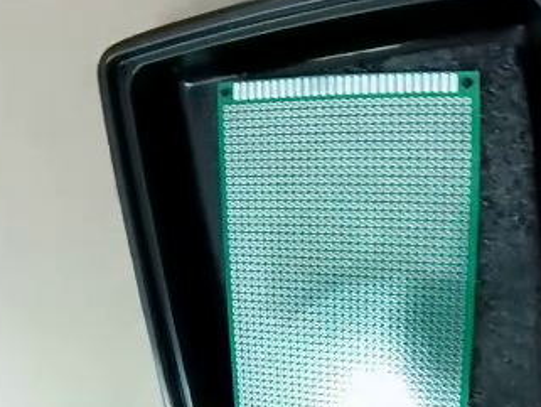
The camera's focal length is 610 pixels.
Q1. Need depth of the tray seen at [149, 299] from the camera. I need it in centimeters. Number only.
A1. 19.2

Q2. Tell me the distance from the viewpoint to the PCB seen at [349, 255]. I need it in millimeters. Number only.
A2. 184

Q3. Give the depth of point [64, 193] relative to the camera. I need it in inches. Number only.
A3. 9.3

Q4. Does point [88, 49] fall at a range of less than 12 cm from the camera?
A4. No

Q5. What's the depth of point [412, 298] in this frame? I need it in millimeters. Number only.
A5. 178

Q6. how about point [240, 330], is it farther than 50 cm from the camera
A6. No

